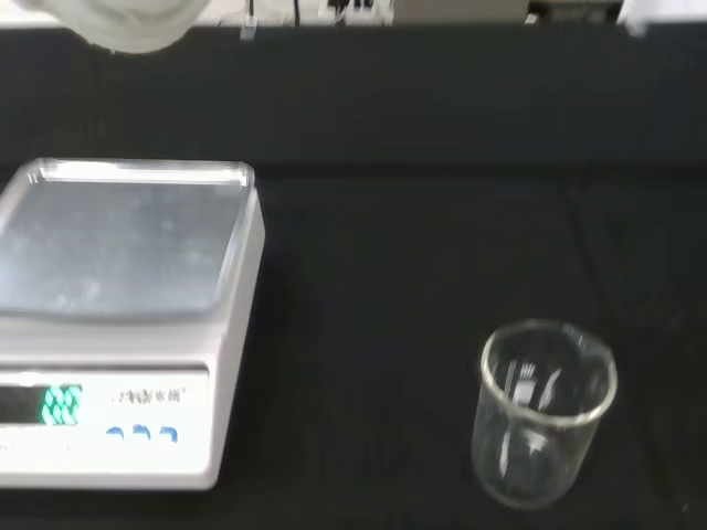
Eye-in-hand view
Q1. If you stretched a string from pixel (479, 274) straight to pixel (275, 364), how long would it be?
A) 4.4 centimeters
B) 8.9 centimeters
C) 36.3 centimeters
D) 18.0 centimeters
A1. D)

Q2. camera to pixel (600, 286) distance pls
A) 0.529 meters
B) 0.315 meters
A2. A)

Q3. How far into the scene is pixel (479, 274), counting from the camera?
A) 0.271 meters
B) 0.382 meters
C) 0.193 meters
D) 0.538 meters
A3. D)

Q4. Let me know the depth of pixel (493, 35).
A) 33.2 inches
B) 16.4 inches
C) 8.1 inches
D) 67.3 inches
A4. A)

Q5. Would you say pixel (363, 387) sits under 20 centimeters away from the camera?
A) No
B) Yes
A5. A)

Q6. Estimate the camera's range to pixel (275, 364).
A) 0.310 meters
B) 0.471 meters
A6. B)

